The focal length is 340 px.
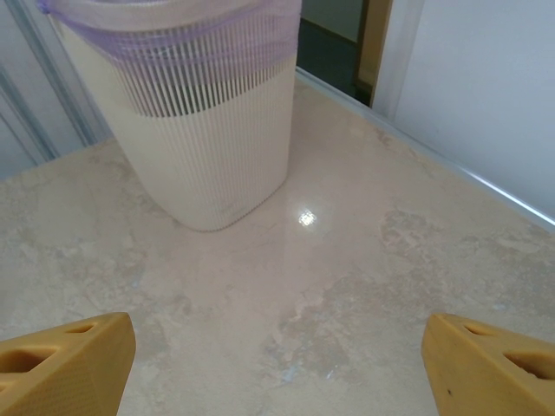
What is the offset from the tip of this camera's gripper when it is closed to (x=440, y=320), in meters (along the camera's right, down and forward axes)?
(0.041, -0.005, -0.009)

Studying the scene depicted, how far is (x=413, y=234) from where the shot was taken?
1.544 ft

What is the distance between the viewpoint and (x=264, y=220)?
1.629 ft

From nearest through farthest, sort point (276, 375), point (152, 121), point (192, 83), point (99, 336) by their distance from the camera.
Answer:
point (99, 336) < point (192, 83) < point (152, 121) < point (276, 375)

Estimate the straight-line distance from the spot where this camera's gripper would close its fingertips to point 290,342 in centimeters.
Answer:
30.7

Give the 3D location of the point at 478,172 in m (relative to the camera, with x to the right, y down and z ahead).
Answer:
(0.345, -0.058, 0.577)

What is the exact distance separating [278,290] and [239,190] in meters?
0.136

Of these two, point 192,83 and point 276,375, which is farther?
point 276,375

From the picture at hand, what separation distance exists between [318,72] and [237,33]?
223.9 cm

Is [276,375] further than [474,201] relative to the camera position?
No

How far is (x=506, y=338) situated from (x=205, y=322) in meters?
0.363

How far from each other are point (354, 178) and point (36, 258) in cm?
47.7

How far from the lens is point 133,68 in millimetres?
282

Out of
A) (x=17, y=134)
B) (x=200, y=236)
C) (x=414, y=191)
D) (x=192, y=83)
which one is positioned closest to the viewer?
(x=192, y=83)

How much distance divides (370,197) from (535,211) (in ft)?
0.773

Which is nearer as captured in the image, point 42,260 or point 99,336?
point 99,336

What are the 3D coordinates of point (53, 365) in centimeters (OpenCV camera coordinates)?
(-4.3, 3.1, 6.5)

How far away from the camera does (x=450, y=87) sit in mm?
598

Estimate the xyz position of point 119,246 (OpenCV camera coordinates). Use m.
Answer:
(-0.218, 0.057, 0.474)

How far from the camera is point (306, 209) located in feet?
1.668

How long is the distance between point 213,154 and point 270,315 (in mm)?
196

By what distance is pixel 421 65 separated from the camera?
0.628 metres

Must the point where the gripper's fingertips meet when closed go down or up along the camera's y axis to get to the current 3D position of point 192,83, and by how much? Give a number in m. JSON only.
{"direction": "up", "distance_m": 0.143}

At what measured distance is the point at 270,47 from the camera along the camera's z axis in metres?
0.331

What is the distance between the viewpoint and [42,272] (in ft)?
1.478

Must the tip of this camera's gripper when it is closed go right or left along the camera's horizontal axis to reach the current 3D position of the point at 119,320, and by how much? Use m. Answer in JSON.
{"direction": "left", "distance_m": 0.041}

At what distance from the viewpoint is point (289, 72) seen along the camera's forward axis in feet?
1.244
